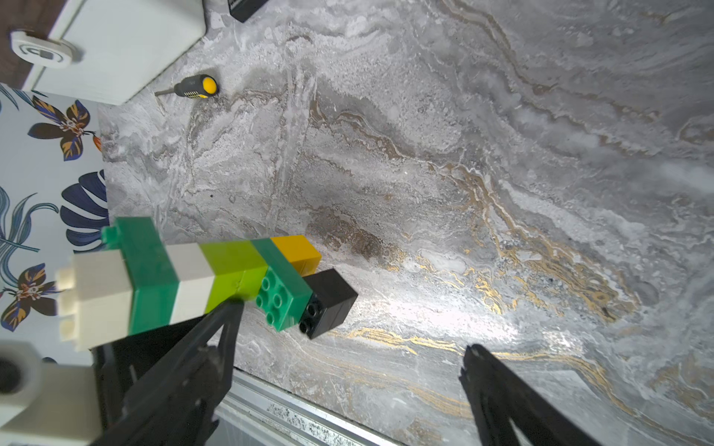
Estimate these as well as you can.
### If the gripper moves 1 inch in the direction it points, is it still short of the long dark green brick at (151, 277), or not?
yes

### Measure the sideways offset of the long dark green brick at (151, 277) from the jaws.
4.0 inches left

